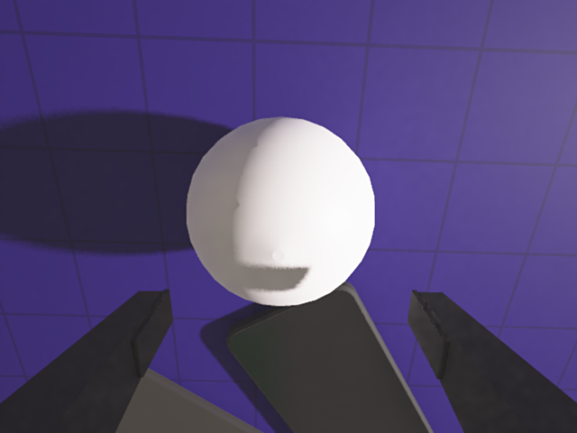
Report the depth value at the phone @ (326, 367). Use cm. Digits only.
18.5
With the ball @ (280, 211) as zero, what's the depth of the point at (530, 181), in cm? Digits only.
6.4
Please compute the straight-line distance between the point at (464, 52) and the phone @ (326, 367). Use cm. Digits only.
16.4
What distance separates the point at (445, 26) from the camera, in cm? Digits only.
13.1
Depth reading at the point at (464, 52), in cm? Digits only.
13.4
